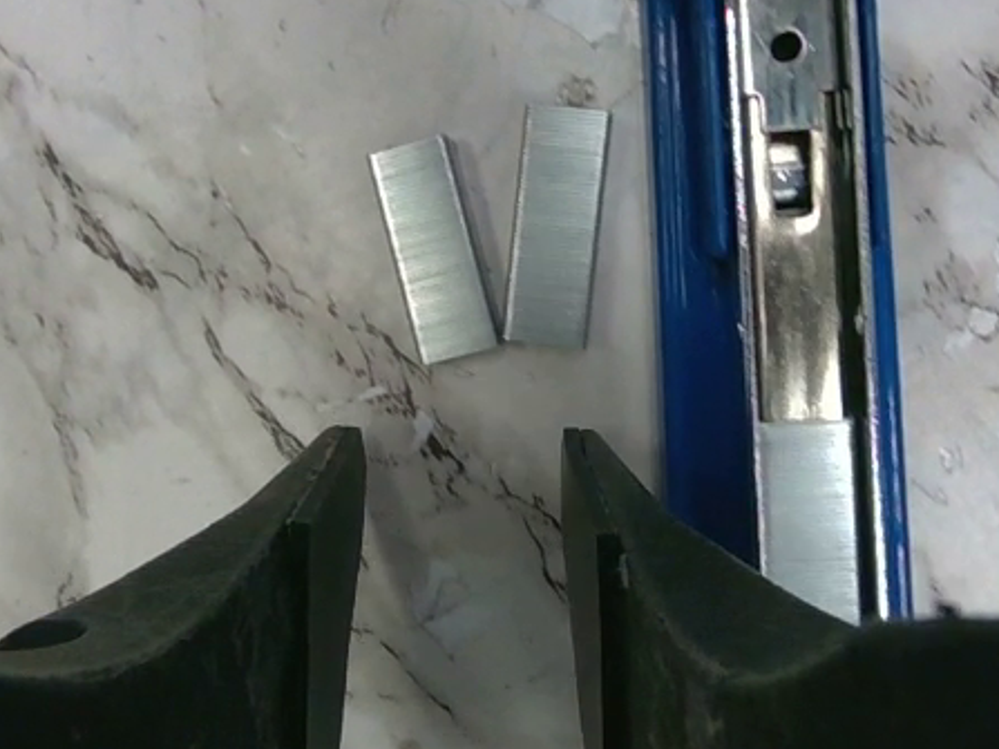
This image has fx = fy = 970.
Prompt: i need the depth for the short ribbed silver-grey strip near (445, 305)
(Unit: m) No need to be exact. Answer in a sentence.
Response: The camera is separated from the short ribbed silver-grey strip near (445, 305) by 0.15 meters.

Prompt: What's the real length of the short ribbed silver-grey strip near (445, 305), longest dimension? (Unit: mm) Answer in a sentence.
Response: End to end, the short ribbed silver-grey strip near (445, 305) spans about 34 millimeters.

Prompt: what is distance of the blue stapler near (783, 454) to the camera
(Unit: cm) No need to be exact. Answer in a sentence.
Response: The camera is separated from the blue stapler near (783, 454) by 12 centimeters.

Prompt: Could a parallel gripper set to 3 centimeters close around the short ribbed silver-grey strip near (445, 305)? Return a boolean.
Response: true

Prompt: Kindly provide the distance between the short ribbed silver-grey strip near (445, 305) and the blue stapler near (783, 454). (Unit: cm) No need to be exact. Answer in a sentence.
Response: The short ribbed silver-grey strip near (445, 305) and the blue stapler near (783, 454) are 6 centimeters apart.

